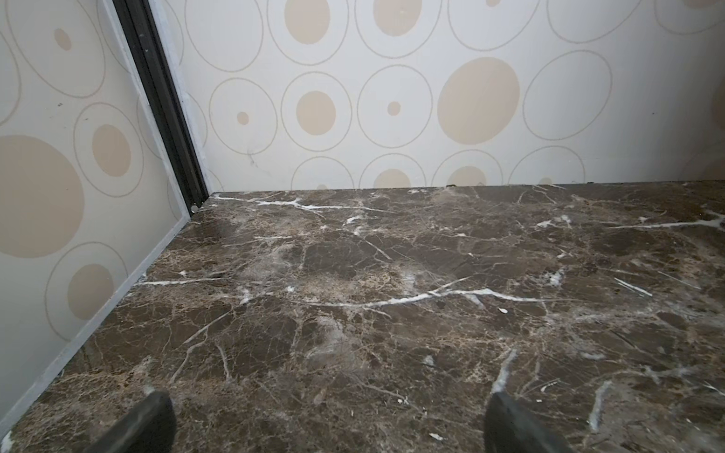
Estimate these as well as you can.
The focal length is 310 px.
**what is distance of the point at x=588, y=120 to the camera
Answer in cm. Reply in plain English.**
From the viewpoint of this photo, the point at x=588, y=120 is 46.1 cm away.

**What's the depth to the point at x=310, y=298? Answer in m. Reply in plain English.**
The z-distance from the camera to the point at x=310, y=298 is 0.288 m.

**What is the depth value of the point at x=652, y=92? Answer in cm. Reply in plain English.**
From the viewpoint of this photo, the point at x=652, y=92 is 44.4 cm away.

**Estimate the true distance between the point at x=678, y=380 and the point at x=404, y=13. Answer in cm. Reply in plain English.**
The real-world distance between the point at x=678, y=380 and the point at x=404, y=13 is approximately 41.0 cm.

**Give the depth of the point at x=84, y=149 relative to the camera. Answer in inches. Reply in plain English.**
From the lens, the point at x=84, y=149 is about 12.4 in away.

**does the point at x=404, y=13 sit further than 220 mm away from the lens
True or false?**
true

